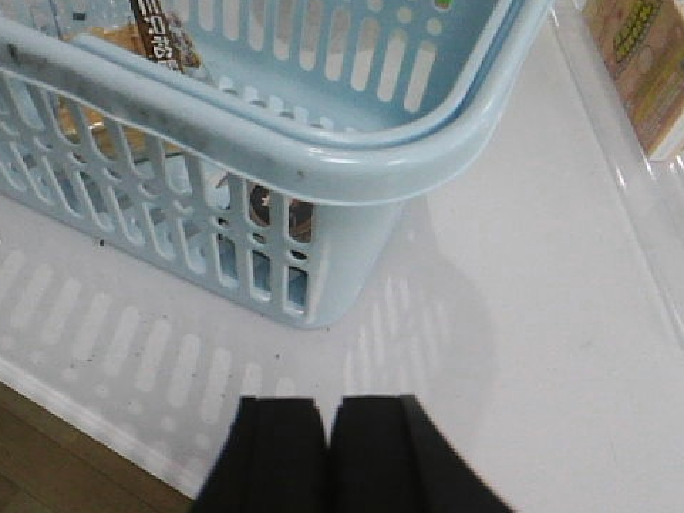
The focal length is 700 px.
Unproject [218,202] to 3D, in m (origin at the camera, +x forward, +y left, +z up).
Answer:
(0.309, 0.055, 0.024)

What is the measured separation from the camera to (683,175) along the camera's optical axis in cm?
49.1

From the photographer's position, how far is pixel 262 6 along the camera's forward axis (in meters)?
0.459

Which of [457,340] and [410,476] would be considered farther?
[457,340]

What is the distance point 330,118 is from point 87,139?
203 mm

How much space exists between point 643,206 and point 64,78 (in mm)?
376

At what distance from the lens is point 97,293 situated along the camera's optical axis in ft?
1.280

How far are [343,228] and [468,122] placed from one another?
0.224 ft

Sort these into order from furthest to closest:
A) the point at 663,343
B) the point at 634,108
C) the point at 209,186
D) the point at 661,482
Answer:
the point at 634,108, the point at 663,343, the point at 661,482, the point at 209,186

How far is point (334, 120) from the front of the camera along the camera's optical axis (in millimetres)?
475

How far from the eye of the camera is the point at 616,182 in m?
0.481

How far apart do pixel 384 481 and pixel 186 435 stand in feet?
0.922

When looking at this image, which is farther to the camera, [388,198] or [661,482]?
[661,482]

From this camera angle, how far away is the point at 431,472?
0.090 m

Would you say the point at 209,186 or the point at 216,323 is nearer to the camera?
the point at 209,186

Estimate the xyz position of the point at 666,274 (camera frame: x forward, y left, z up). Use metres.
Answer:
(0.444, -0.200, -0.011)

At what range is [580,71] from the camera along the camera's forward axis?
1.764ft

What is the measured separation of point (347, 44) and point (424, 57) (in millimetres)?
49

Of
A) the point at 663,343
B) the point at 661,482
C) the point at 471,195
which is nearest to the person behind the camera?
the point at 661,482

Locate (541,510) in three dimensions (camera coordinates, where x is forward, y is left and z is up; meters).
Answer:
(0.353, -0.099, -0.126)

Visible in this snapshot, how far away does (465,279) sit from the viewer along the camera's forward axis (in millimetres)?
425

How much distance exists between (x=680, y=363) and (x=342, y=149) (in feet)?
0.936

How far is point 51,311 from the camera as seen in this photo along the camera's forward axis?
1.251 ft
